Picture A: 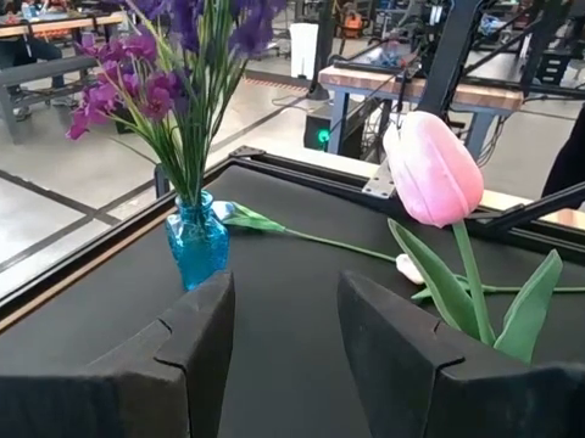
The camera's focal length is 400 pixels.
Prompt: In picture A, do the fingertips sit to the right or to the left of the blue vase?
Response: Right

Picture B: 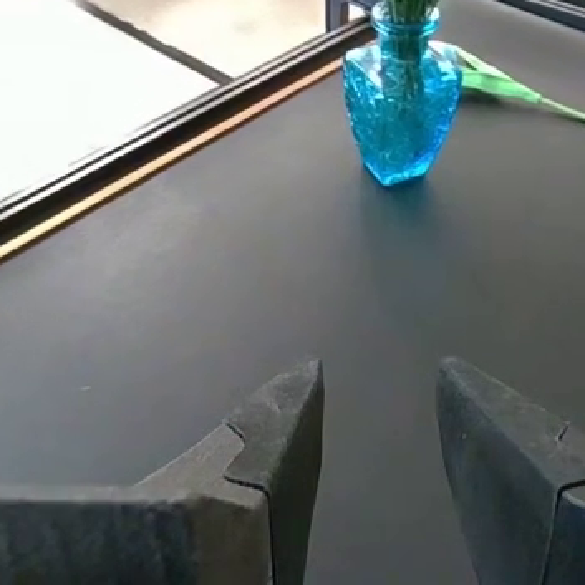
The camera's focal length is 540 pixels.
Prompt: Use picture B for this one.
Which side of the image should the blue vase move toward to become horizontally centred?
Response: Left

